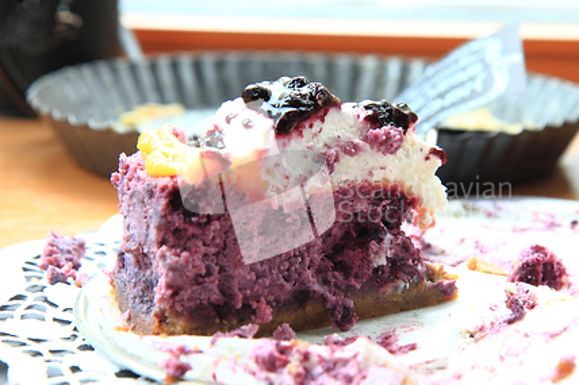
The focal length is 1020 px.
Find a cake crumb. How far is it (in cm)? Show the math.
Pixel: (539, 268)
Edge pixels: (516, 265), (566, 273)
Size in the image = √((566 - 516)² + (273 - 265)²) = 51 px
Real size ≈ 1.7 cm
Depth = focal length · real size / size in the image = 1020 · 1.7 / 51 = 34.0 cm
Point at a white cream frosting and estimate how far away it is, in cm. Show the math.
Pixel: (332, 137)
Edge pixels: (218, 118), (443, 185)
Size in the image = √((443 - 218)² + (185 - 118)²) = 235 px
Real size ≈ 7.6 cm
Depth = focal length · real size / size in the image = 1020 · 7.6 / 235 = 33.0 cm
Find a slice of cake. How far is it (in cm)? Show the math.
Pixel: (279, 215)
Edge pixels: (122, 245), (441, 185)
Size in the image = √((441 - 122)² + (245 - 185)²) = 325 px
Real size ≈ 10.3 cm
Depth = focal length · real size / size in the image = 1020 · 10.3 / 325 = 32.3 cm
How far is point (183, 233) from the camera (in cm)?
30.7
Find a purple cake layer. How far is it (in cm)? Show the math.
Pixel: (234, 291)
Edge pixels: (118, 258), (453, 283)
Size in the image = √((453 - 118)² + (283 - 258)²) = 336 px
Real size ≈ 10.7 cm
Depth = focal length · real size / size in the image = 1020 · 10.7 / 336 = 32.5 cm
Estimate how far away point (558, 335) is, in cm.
30.5
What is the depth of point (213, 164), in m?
0.306
